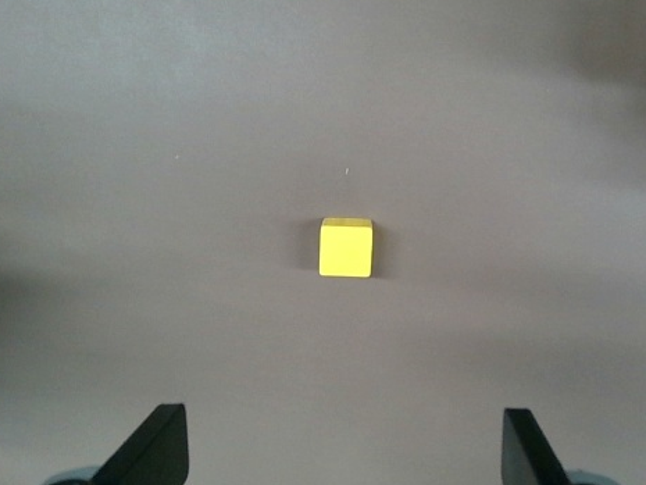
Input: Give me the side offset to the block at <346, 246>, measured from the fingertips. No need to be exact.
Output: left 2 cm
Input: find the forward offset of the block at <346, 246> from the fingertips along the gripper's pointing direction
No need to be exact.
Output: approx. 35 cm
